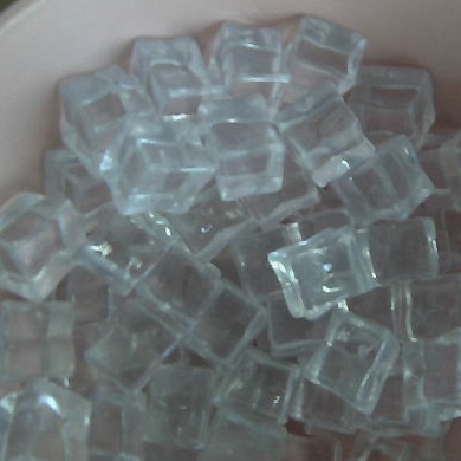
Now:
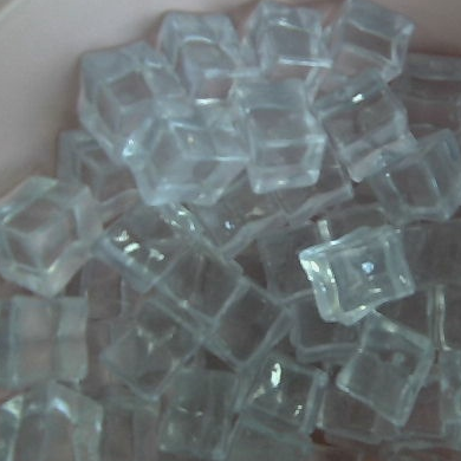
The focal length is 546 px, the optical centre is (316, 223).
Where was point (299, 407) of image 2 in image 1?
[276, 399]
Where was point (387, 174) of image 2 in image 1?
[350, 178]
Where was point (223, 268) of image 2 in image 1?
[199, 271]
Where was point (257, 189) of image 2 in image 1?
[224, 197]
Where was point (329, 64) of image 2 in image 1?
[287, 79]
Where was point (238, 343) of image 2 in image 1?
[217, 341]
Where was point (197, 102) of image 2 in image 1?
[167, 119]
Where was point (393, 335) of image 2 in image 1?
[358, 329]
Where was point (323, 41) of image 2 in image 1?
[283, 59]
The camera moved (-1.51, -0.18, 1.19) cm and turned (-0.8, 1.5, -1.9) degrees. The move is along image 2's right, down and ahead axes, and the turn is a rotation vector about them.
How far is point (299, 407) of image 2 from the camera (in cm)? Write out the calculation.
Same point in image 1: (276, 399)
Lens distortion: small
With the camera's turn undone = (276, 399) rotated by (0.8, -1.5, 1.9) degrees = (256, 389)
Parallax in x = 256 − 299 = -43 px
Pixels from centre = 256 − 316 = -60 px
Depth = (focal length × move right − pixels from centre × move ahead) / parallax = (546 × (-1.51) − (-60) × 1.19) / (-43) = (-824.46 − (-71.4)) / (-43) = -753.06 / (-43) = 17.5 cm
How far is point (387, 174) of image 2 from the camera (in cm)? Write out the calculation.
Same point in image 1: (350, 178)
Lens distortion: small
With the camera's turn undone = (350, 178) rotated by (0.8, -1.5, 1.9) degrees = (337, 171)
Parallax in x = 337 − 387 = -50 px
Pixels from centre = 337 − 316 = 21 px
Depth = (focal length × move right − pixels from centre × move ahead) / parallax = (546 × (-1.51) − 21 × 1.19) / (-50) = (-824.46 − 24.99) / (-50) = -849.45 / (-50) = 17.0 cm
